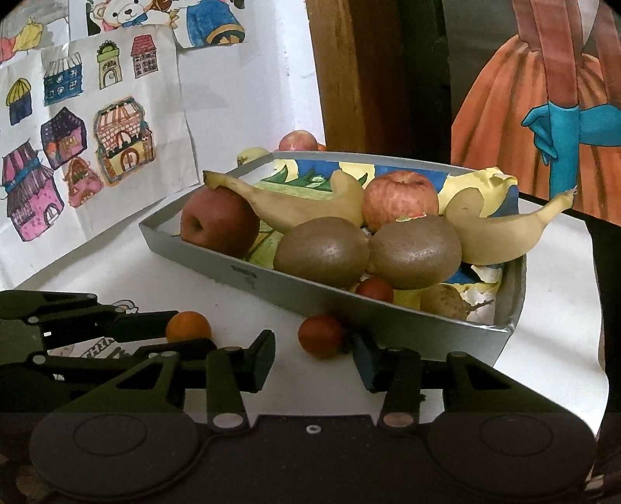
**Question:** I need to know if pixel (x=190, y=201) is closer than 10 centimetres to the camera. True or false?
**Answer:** false

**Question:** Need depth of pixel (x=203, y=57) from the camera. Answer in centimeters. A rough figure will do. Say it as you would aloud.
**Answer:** thirty-two centimetres

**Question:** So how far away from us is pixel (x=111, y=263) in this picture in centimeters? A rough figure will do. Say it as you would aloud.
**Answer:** thirty centimetres

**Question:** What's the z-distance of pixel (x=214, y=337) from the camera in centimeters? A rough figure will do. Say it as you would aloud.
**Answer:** nineteen centimetres

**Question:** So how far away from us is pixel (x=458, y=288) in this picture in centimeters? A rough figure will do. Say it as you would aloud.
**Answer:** eighteen centimetres

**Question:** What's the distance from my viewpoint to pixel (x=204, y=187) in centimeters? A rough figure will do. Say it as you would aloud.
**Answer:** twenty-two centimetres

